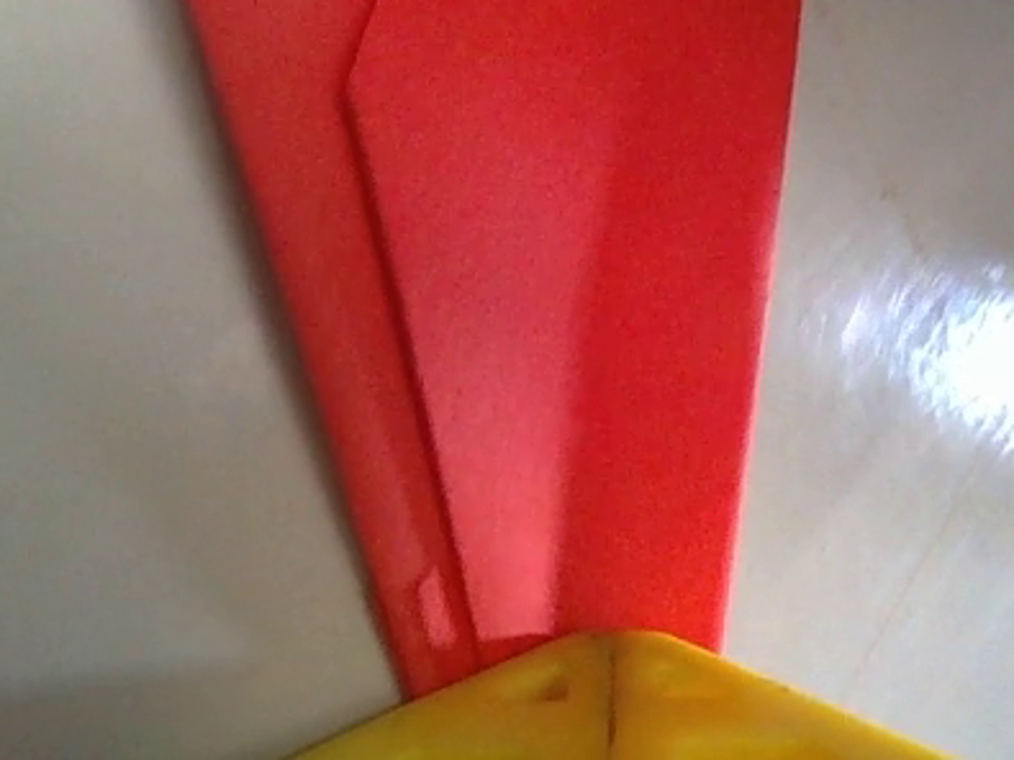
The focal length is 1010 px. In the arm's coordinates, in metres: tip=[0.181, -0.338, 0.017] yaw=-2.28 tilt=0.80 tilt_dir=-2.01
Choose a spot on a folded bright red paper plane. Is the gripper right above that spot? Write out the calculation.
Folded bright red paper plane: pixel (568, 214)
Where the gripper would land: (594, 675)
Gap right in the image ≈ -0.004 m
Gap up in the image ≈ 0.045 m
Image right, in the arm's axes = (cos(yaw), sin(yaw)) = (cos(-2.28), sin(-2.28)) = (-0.651, -0.759)
Image up, in the arm's axes = (-sin(yaw), cos(yaw)) = (0.759, -0.651)
Move = gap right · image right + gap up · image up = -0.004 · (-0.651, -0.759) + 0.045 · (0.759, -0.651) = (0.037, -0.026) m
Goal = tip + move = (0.181, -0.338) + (0.037, -0.026) = (0.218, -0.364) m
Length of the move = √(0.037² + (-0.026)²) = 0.045 m
Lined up (within 0.02 m)? 0.045 ≥ 0.02, so no
